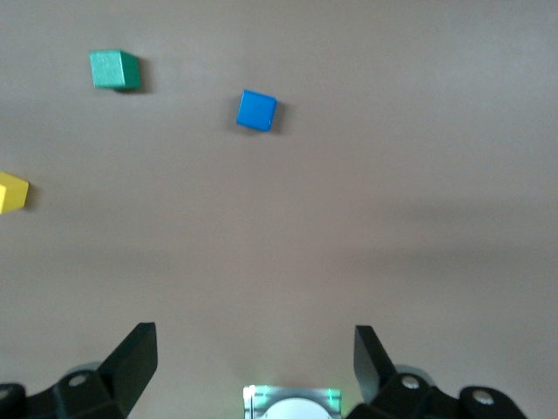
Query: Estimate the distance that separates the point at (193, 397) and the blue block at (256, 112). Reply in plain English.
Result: Taking depth into account, the point at (193, 397) and the blue block at (256, 112) are 586 mm apart.
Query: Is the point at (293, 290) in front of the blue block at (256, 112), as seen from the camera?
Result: No.
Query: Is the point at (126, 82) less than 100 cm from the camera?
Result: Yes.
